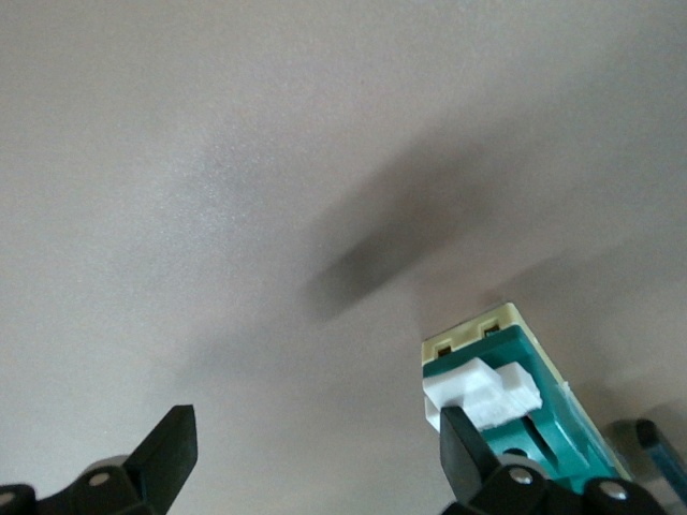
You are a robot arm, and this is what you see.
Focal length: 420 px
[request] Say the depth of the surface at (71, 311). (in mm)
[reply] 224 millimetres.
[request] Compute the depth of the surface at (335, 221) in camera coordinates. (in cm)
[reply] 17.1 centimetres.
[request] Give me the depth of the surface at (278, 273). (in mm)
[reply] 188 millimetres.
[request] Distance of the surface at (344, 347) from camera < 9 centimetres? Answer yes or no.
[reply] No.
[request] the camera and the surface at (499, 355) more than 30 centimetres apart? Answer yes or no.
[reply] No.
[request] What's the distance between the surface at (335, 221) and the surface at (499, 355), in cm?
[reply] 8.3 centimetres.
